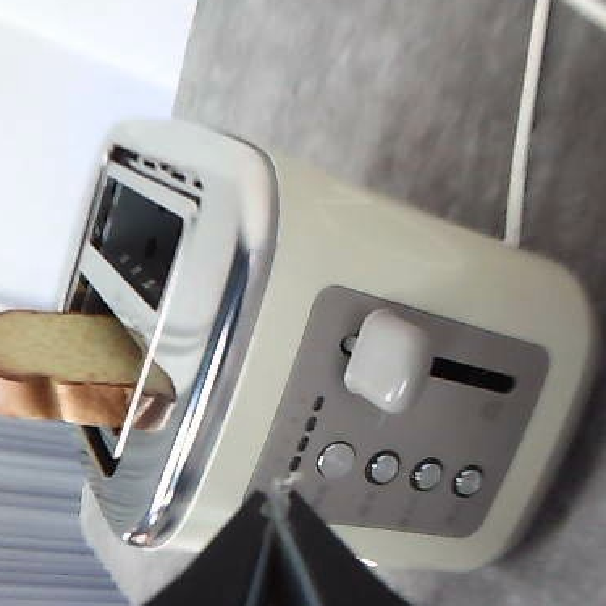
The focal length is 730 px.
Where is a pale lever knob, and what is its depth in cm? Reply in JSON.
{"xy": [391, 356], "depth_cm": 22.2}
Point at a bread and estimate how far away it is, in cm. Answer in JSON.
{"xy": [28, 364], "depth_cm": 30.1}
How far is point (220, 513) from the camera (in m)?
0.245
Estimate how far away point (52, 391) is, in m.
0.287
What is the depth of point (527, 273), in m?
0.284
